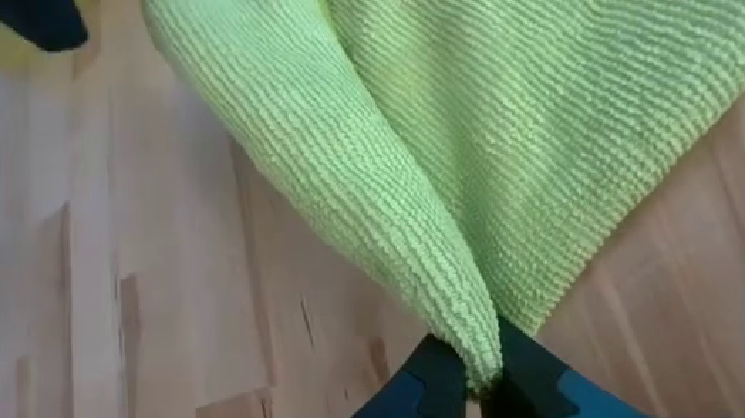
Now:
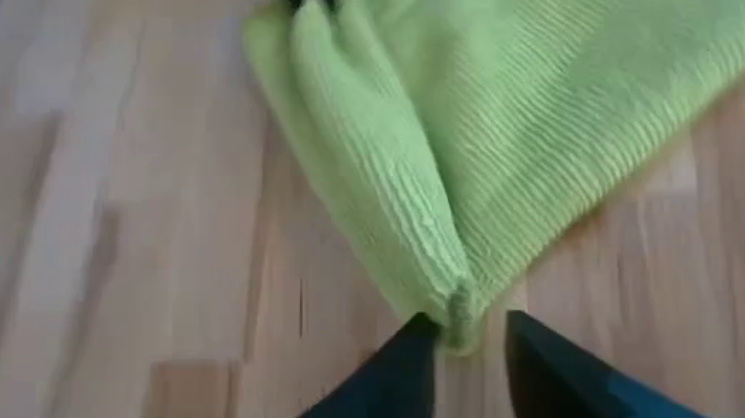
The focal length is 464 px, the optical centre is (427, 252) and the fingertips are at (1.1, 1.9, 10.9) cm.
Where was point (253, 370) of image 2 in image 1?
[280, 390]
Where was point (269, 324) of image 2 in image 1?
[283, 347]
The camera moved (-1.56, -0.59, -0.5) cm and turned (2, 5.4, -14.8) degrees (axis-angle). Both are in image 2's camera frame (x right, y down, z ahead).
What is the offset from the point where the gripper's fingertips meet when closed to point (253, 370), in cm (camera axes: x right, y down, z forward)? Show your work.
Match in image 1: (280, 390)
Lens distortion: small
Without the rotation = (280, 390) rotated by (-2, -5.4, 14.8) degrees = (194, 363)
Disparity in x = 194 - 253 = -59 px
Pixels from centre = 194 - 427 = -233 px
Depth = (focal length × move right - pixels from centre × move ahead) / disparity = (464 × (-1.56) - (-233) × (-0.5)) / (-59) = (-723.84 - 116.5) / (-59) = -840.34 / (-59) = 14.2 cm
Right of the camera = (x - centre x) × depth / focal length = (253 - 427) × 14.2 / 464 = -5.3 cm
Down from the camera = (y - centre y) × depth / focal length = (370 - 252) × 14.2 / 464 = 3.6 cm
From the fingertips = (right, down, depth) - fingertips = (-5.3, 3.6, 14.2) - (1.1, 1.9, 10.9) = (-6.4, 1.7, 3.3) cm
Is that point where the fingertips would close? no
